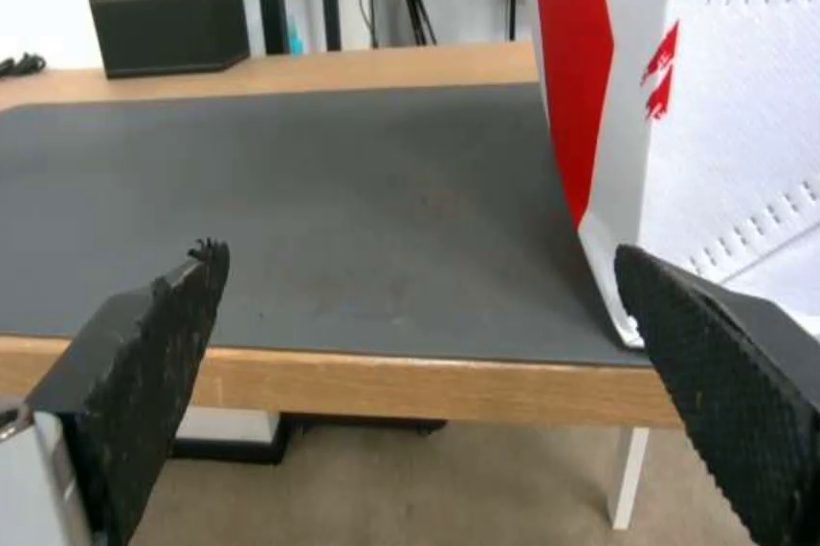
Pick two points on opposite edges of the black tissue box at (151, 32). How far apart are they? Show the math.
Actual size ≈ 22.8 cm
Endpoints: (97, 38), (246, 23)
Size in the image = sqrt((246 - 97)^2 + (38 - 23)^2) = 150 px
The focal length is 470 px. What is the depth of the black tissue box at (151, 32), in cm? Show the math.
Depth = focal length * actual size / size in the image = 470 * 22.8 / 150 = 71.4 cm
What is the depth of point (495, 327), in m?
0.22
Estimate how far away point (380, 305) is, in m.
0.24
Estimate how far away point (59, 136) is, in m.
0.52
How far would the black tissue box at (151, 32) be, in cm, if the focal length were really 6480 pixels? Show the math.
Depth = focal length * actual size / size in the image = 6480 * 22.8 / 150 = 985.0 cm
